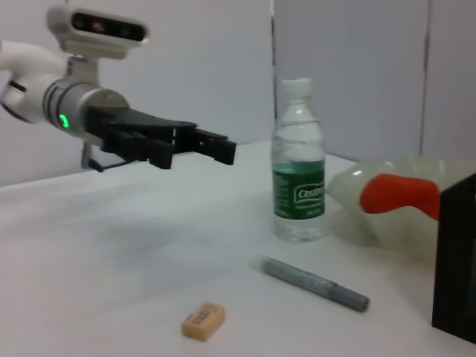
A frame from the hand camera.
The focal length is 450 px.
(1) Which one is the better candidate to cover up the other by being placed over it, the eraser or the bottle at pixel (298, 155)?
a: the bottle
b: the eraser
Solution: a
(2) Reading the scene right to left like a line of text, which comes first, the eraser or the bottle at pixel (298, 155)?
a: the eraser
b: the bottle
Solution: b
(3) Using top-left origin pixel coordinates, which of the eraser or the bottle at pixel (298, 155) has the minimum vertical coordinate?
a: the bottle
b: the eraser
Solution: a
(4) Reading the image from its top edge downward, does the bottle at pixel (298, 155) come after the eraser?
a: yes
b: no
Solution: b
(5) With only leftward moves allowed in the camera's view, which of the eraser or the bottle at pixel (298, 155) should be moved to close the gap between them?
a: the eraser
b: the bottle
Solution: b
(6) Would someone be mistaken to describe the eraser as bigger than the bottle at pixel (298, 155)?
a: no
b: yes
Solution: b
